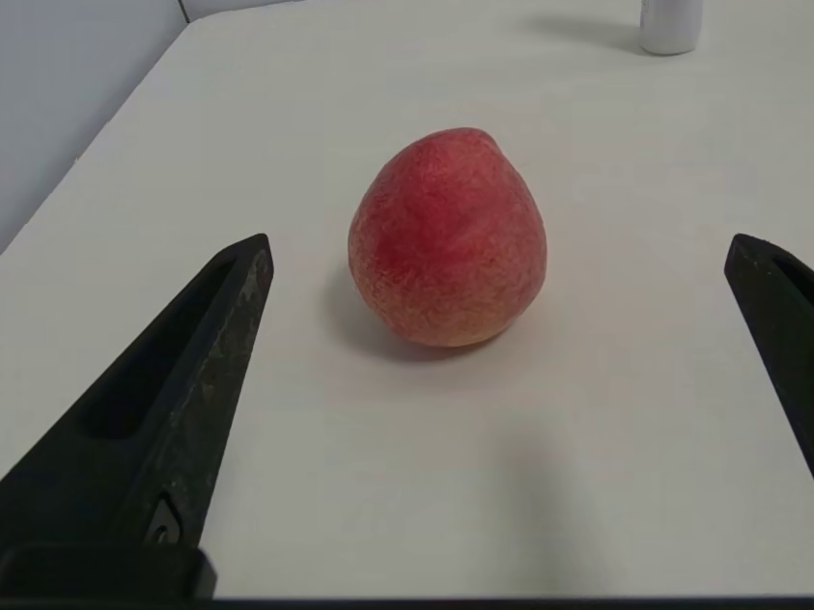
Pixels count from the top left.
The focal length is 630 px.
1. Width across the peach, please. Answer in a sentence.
In reality, the peach is 2.8 in wide.
